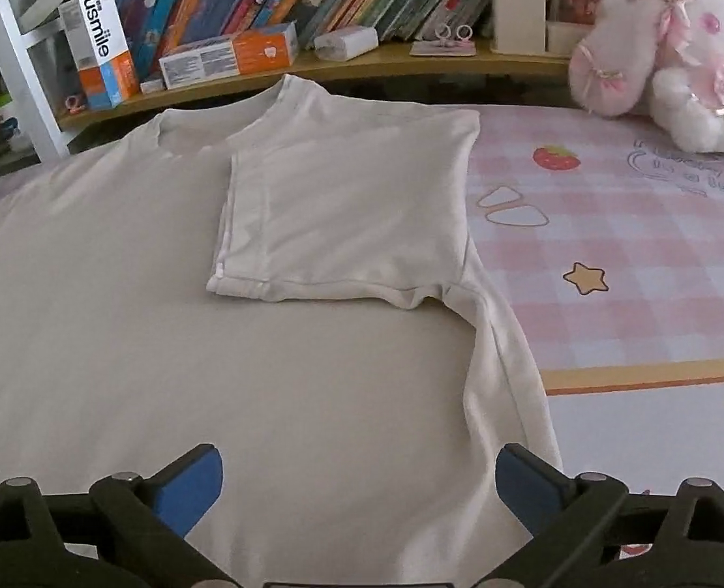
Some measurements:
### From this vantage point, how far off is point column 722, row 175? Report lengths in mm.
318

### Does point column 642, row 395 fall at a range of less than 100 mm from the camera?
no

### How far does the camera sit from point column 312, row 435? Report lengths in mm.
195

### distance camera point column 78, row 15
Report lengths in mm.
393

